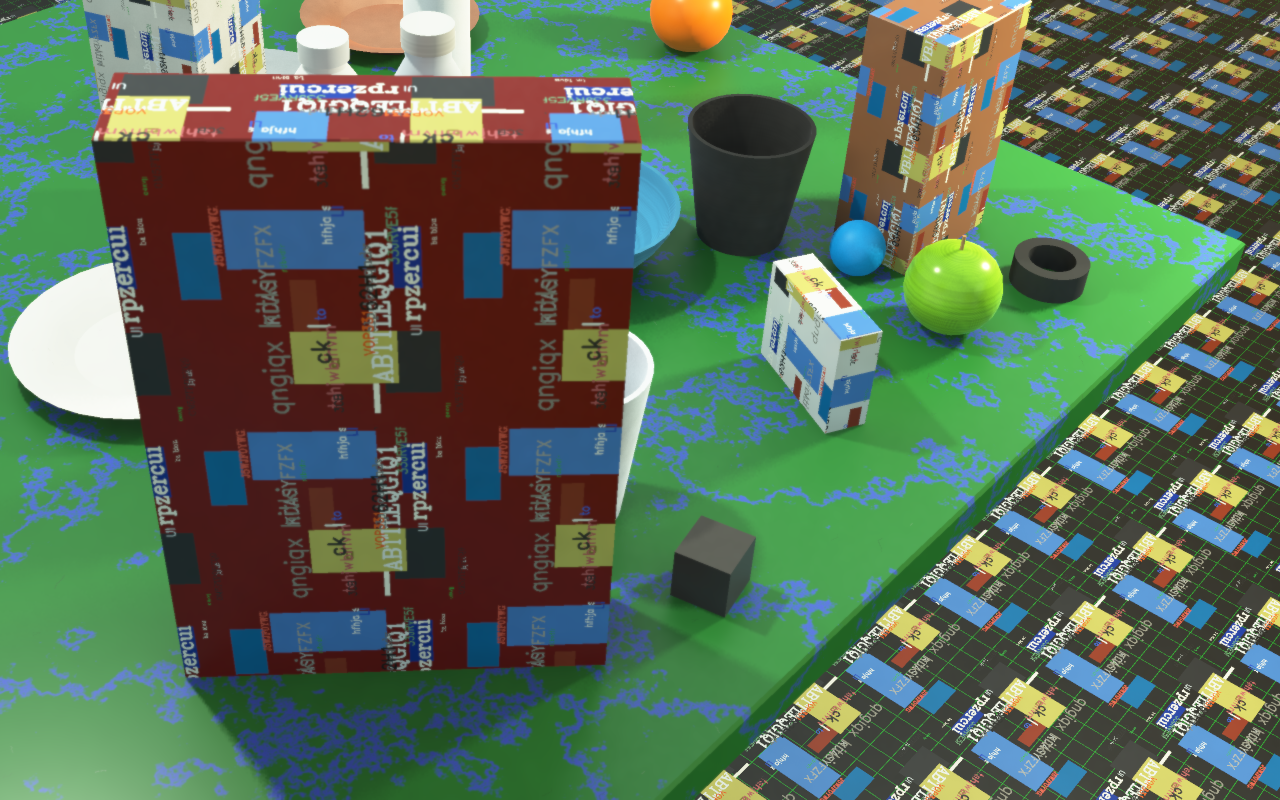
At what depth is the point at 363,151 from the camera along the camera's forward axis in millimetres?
604

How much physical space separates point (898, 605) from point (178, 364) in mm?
1206

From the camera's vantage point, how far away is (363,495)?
713 millimetres

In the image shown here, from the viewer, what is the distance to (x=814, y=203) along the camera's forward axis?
114.8cm

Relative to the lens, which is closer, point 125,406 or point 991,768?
point 125,406

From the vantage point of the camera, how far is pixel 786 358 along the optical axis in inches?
38.37

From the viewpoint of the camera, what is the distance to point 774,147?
1103mm

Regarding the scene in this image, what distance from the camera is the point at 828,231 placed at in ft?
3.676

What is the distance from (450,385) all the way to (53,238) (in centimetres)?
49.6

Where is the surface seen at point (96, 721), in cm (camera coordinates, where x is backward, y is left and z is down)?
(-75.4, 25.4, 15.0)

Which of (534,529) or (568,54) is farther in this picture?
(568,54)

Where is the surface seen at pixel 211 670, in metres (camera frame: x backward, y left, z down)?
(-0.775, 0.206, 0.130)

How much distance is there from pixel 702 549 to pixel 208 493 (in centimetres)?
25.3

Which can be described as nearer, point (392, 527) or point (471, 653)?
point (392, 527)

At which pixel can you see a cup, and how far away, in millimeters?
[746,185], 1044 millimeters

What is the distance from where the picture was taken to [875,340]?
917 millimetres

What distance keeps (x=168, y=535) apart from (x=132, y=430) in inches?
8.53

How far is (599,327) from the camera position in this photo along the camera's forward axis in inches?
26.24

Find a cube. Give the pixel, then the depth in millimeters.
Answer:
[712, 566], 814 millimeters
